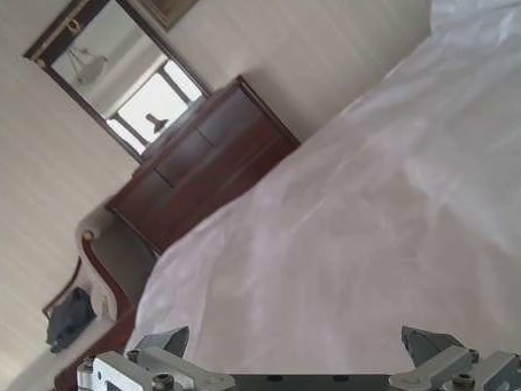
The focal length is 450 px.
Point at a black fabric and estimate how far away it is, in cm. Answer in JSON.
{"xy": [71, 315], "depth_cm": 292.8}
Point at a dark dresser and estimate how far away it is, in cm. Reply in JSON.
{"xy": [232, 140], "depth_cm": 269.5}
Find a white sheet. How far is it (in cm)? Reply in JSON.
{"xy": [467, 203], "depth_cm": 44.8}
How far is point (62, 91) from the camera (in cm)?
298.1
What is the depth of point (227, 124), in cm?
266.4
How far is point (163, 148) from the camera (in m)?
2.693
